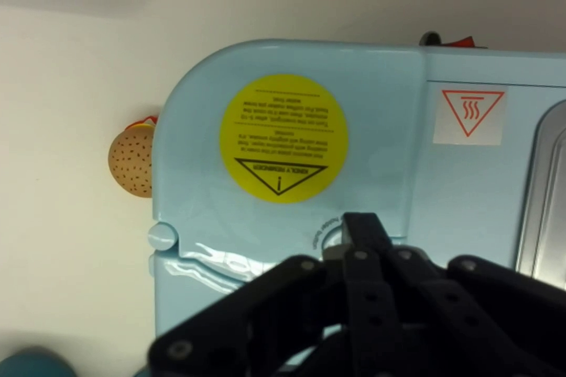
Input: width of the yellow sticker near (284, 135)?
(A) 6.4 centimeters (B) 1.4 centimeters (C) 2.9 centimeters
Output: A
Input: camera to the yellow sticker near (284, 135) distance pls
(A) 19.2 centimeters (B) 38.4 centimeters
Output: A
